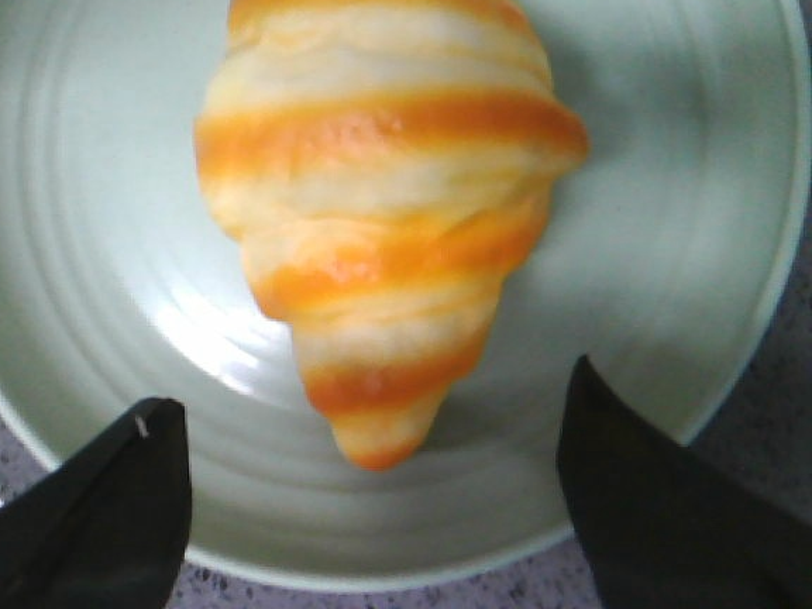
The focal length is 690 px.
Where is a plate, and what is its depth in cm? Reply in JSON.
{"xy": [89, 284], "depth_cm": 17.9}
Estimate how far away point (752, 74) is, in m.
0.15
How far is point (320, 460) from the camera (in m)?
0.17
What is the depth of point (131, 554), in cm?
9.3
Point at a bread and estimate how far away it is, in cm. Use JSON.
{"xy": [386, 137], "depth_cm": 12.6}
